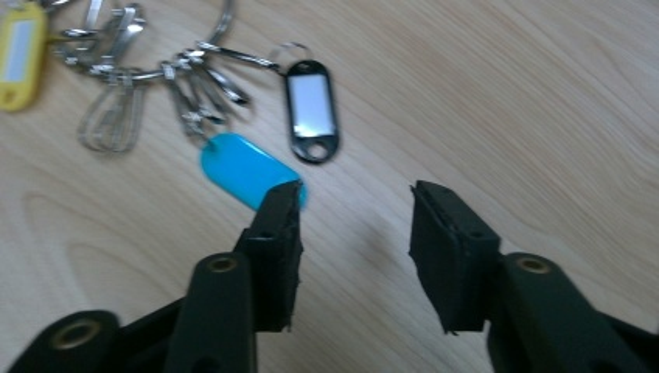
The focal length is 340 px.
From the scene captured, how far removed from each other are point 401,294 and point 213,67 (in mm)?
126

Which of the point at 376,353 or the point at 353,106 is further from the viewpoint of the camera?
the point at 353,106

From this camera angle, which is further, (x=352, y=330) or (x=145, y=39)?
(x=145, y=39)

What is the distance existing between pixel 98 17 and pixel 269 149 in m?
0.103

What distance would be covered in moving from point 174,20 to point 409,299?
161 mm

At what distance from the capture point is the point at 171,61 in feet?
0.495

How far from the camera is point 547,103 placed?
155 millimetres

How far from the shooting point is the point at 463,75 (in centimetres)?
15.7

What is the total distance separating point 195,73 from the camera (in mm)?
149

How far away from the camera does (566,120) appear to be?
15.4cm

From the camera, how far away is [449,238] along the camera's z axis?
0.242ft

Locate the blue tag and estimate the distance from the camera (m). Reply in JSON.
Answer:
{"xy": [247, 170], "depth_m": 0.139}

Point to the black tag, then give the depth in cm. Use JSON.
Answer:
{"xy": [311, 111], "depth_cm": 14.5}

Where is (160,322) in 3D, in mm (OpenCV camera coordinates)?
(-32, 26, 64)

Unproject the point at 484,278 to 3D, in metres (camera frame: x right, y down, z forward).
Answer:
(0.032, 0.019, 0.070)

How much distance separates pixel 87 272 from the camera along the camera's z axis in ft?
0.414

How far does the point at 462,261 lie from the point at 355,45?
12.1 centimetres

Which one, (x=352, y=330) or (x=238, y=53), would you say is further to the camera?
(x=238, y=53)

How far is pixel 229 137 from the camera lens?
142 mm
